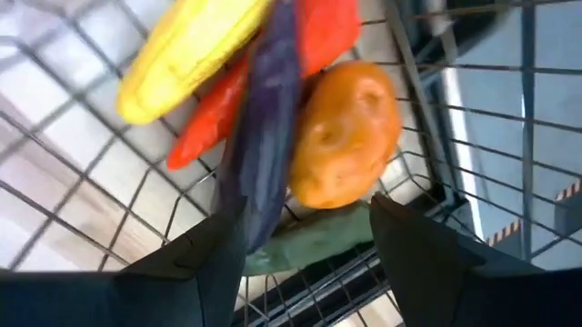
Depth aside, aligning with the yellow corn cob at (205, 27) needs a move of 0.049 m left and 0.066 m up.
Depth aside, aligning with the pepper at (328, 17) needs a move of 0.009 m right and 0.072 m up.
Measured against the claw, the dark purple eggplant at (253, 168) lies left.
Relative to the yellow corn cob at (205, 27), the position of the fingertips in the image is lower.
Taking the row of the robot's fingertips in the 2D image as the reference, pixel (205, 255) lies below it.
